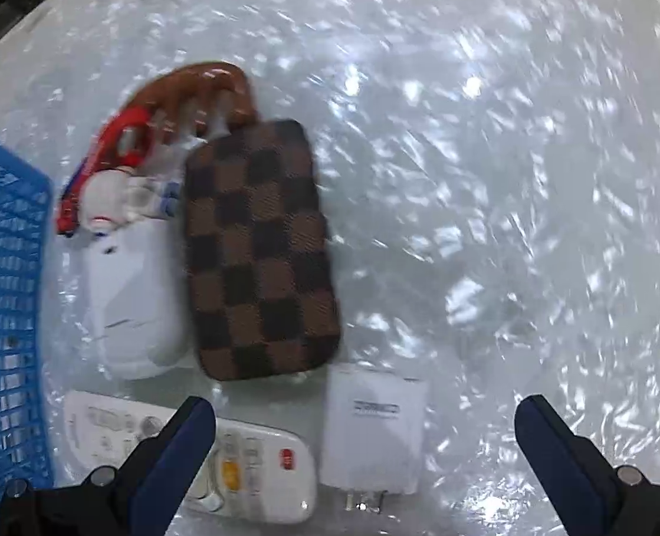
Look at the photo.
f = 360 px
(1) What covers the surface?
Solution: Shiny, crinkled clear plastic
(2) hey which is further back, the brown comb at (x=203, y=92) or the white remote control at (x=251, y=464)
Solution: The brown comb
(3) Give the depth of the spot at pixel (x=239, y=194) relative to the camera. [m] A rough figure will do.
Solution: Approximately 0.14 meters
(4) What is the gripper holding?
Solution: Nothing; its jaws are open
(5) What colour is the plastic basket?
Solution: The basket is blue.
(6) Camera-to-brown checkered case at (x=258, y=252) range? [m] A rough figure will do.
Solution: Approximately 0.14 meters
